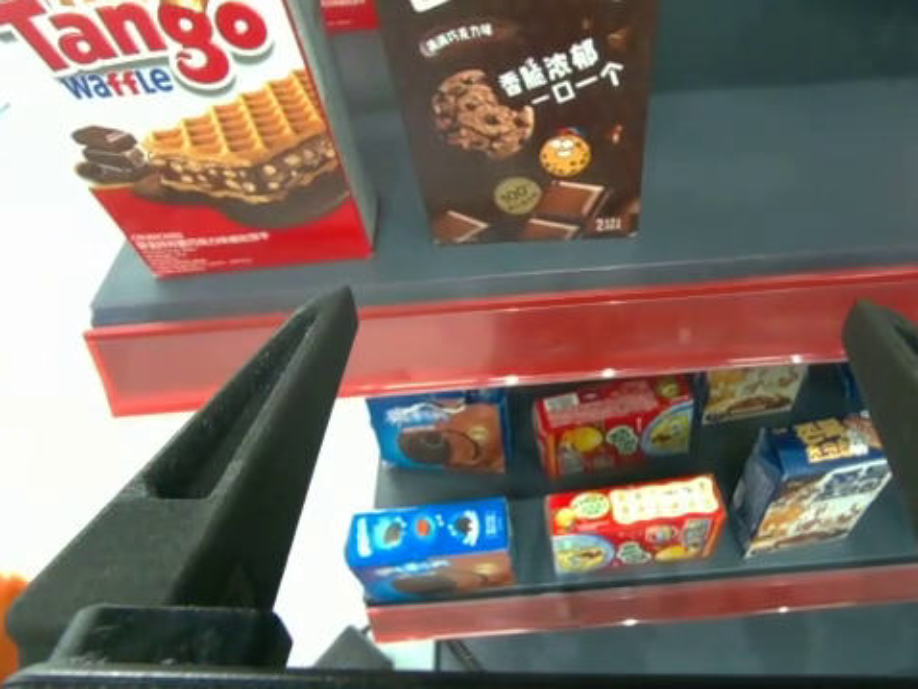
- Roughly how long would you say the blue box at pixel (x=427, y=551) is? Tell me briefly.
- 0.124 meters or so.
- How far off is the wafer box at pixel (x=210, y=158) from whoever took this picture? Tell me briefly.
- Looks like 0.210 meters.
